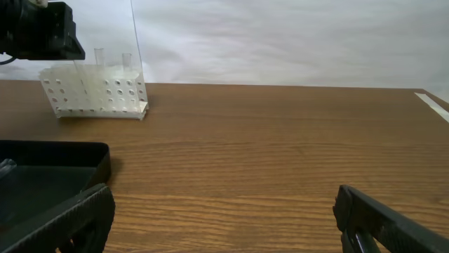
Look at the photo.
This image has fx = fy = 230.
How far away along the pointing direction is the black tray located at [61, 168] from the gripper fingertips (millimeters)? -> 165 millimeters
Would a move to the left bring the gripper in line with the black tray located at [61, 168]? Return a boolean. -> true
